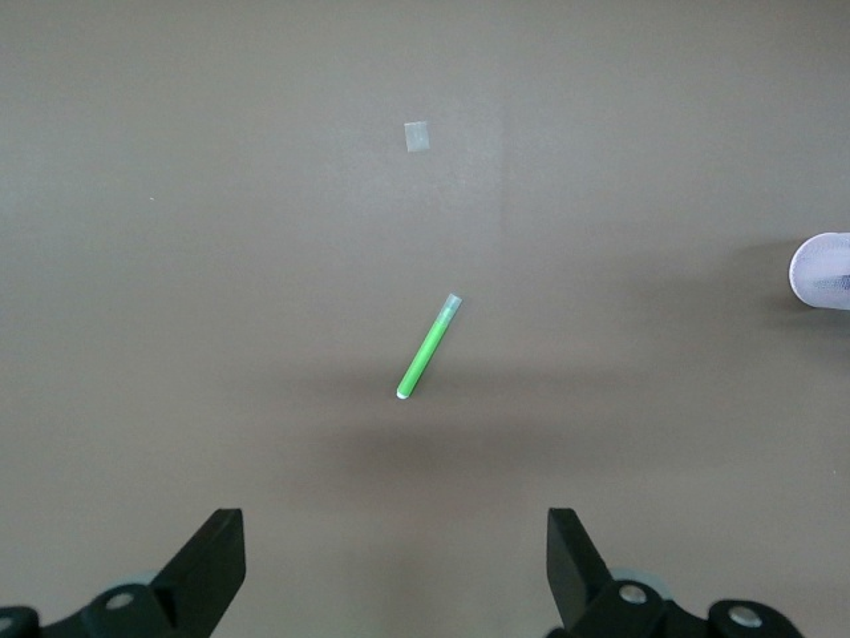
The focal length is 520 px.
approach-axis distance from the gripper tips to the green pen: 16.4 inches.
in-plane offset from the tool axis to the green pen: 0.5 inches right / 0.4 inches up.
